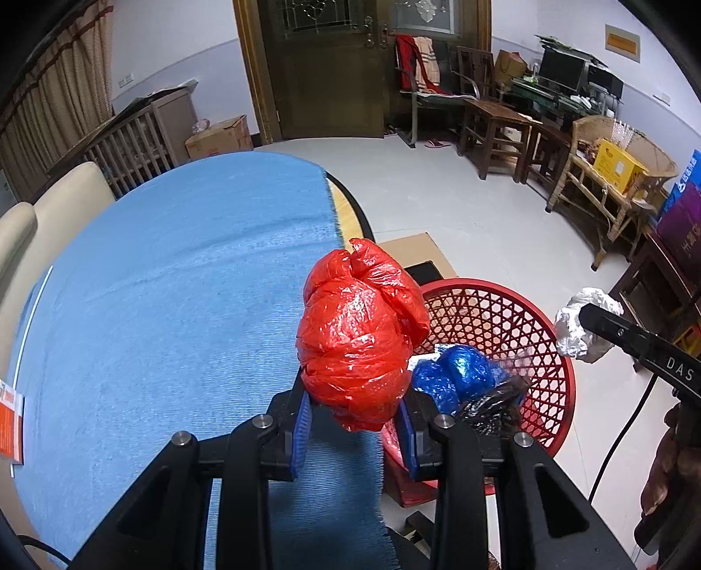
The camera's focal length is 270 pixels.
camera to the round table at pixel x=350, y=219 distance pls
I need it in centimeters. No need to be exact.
33 cm

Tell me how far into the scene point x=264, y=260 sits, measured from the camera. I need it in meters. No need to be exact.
0.29 m

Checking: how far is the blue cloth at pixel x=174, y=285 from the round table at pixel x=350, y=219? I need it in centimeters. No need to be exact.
24 cm

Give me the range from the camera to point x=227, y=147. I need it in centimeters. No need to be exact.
180 cm

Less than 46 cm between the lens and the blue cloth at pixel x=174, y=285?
Yes

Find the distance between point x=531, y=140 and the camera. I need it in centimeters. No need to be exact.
133 cm

